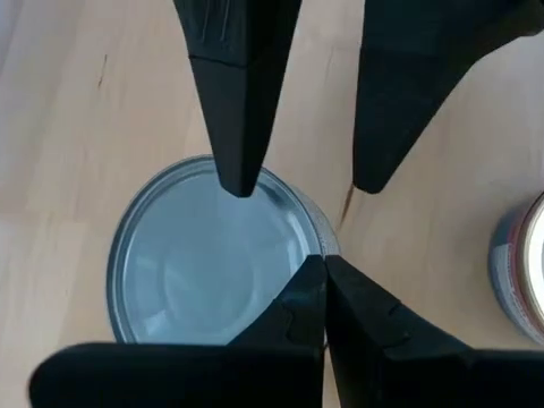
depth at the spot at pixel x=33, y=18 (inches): 10
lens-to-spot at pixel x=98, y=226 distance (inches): 8
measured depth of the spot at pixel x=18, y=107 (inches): 9
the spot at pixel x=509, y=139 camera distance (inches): 7
